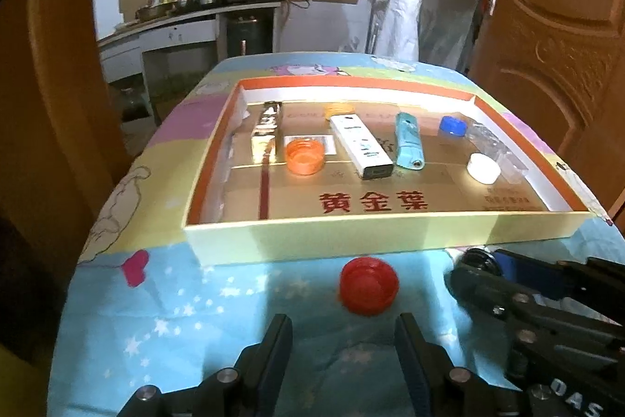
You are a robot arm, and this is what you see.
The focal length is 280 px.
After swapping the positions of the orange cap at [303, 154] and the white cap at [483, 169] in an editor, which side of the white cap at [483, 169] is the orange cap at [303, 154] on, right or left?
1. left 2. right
2
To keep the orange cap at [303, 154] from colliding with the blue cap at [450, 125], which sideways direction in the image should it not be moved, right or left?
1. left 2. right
2
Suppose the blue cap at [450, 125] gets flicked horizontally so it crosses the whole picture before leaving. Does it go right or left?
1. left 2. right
1
